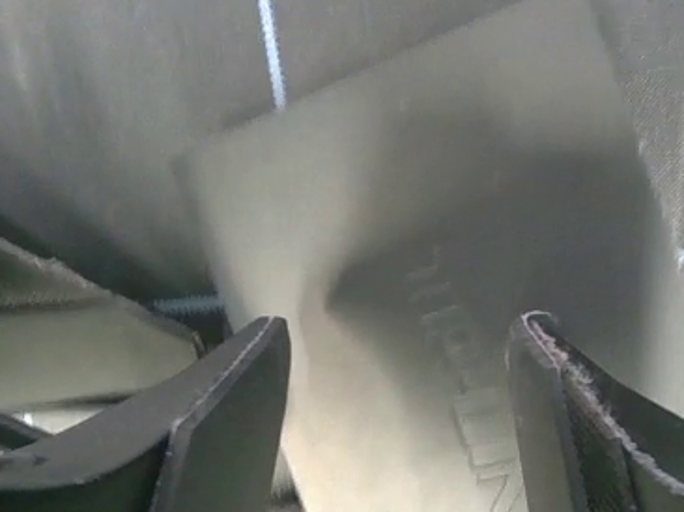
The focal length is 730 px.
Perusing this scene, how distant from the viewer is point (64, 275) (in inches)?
6.95

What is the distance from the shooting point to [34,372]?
0.186m

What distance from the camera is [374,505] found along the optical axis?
16.8cm

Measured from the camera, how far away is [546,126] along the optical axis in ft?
0.478

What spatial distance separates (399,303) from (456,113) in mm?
42

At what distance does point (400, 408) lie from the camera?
162 mm

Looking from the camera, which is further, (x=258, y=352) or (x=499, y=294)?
(x=499, y=294)

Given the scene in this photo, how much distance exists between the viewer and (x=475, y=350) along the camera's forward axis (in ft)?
0.507

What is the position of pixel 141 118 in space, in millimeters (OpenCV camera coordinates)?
(-54, -37, 203)

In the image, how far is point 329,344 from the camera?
0.165m

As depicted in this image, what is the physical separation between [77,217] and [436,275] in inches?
4.52

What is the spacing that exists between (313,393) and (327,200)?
0.145ft

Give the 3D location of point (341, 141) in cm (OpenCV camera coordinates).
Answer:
(0.0, -2.5, 15.9)

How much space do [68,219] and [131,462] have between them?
0.155 m

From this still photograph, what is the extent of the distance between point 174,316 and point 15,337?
1.64 inches

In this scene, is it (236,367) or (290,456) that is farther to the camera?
(290,456)

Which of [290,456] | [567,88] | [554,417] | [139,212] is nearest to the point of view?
[554,417]

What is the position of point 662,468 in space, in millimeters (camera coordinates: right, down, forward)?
(34, 22, 74)

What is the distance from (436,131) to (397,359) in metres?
0.050

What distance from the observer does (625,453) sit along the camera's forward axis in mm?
80

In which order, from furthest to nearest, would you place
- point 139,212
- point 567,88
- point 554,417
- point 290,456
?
1. point 139,212
2. point 290,456
3. point 567,88
4. point 554,417

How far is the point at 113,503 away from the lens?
6.6 cm
